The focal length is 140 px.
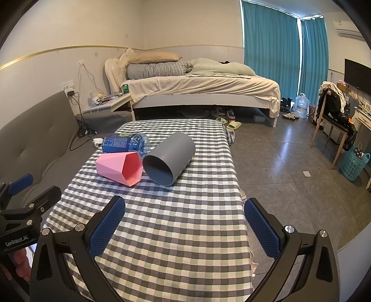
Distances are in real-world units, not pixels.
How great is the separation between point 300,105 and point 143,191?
296.6cm

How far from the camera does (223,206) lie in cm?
22.6

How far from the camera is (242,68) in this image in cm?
171.6

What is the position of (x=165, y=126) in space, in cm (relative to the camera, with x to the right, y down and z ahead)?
(-7.1, -10.5, 49.9)

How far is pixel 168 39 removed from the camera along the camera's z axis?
89.63 inches

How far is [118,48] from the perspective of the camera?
1.53 m

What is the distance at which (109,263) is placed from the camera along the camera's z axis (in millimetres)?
142

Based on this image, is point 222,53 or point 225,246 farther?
point 222,53

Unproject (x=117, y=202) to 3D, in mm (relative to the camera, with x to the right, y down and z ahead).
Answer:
(-49, 33, 91)

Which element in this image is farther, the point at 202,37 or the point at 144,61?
the point at 202,37

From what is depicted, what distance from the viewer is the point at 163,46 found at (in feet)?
7.79

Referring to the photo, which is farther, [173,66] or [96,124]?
[173,66]

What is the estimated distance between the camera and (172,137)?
291 millimetres

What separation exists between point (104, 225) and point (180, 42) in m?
3.30

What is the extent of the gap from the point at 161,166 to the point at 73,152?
2.951 ft

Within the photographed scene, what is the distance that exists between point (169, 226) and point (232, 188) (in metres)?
0.13

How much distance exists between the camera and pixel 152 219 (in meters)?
0.21
